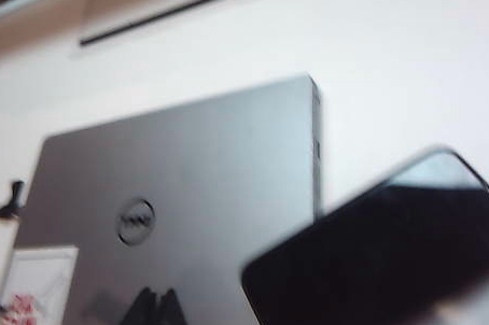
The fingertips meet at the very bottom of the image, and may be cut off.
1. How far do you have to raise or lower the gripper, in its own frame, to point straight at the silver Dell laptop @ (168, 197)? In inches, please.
It's 7.6 inches down in the gripper's frame.
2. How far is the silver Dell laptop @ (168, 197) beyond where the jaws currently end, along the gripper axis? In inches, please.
It's 10.2 inches.
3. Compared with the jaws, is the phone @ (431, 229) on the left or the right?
right
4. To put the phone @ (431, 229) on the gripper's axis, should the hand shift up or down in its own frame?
Shift down.
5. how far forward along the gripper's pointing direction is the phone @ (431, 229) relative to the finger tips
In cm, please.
15.9 centimetres ahead.
